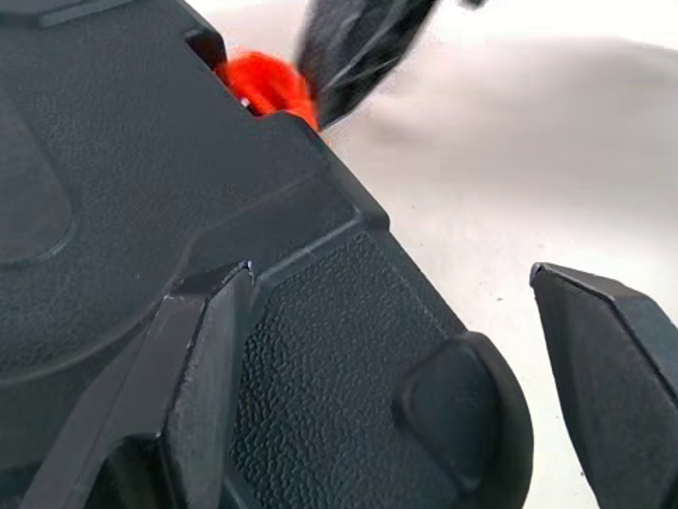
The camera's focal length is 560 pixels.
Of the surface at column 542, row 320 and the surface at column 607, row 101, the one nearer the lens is the surface at column 542, row 320.
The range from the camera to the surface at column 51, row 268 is 107 mm.
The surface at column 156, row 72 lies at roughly 143 mm from the camera.
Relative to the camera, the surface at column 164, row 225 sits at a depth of 116 mm.
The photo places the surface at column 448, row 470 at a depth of 100 mm.
